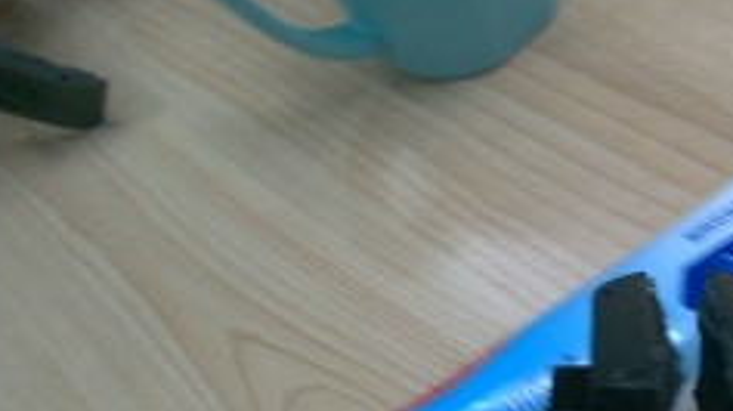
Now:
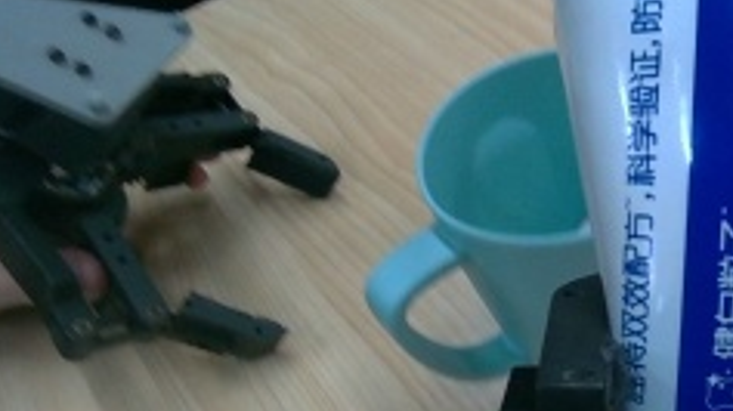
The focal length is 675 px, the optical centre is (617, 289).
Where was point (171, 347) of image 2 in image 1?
out of view
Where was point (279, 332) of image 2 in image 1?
[97, 84]
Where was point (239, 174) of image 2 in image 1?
out of view
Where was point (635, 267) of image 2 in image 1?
moved
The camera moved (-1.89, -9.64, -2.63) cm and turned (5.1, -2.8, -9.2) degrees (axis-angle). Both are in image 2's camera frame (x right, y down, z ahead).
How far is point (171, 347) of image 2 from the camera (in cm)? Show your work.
Same point in image 1: out of view, so can't triangulate
Estimated depth ≈ 29.8 cm
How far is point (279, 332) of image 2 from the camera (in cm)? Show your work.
Same point in image 1: (97, 84)
Lens distortion: small
With the camera's turn undone = (97, 84) rotated by (-5.1, 2.8, 9.2) degrees = (192, 81)
Disparity in y = 81 − 332 = -251 px
Pixels from centre = 81 − 289 = -208 px
Depth = (focal length × move down − pixels from centre × move ahead) / disparity = (675 × (-9.64) − (-208) × (-2.63)) / (-251) = (-6507 − 547.04) / (-251) = -7054.04 / (-251) = 28.1 cm
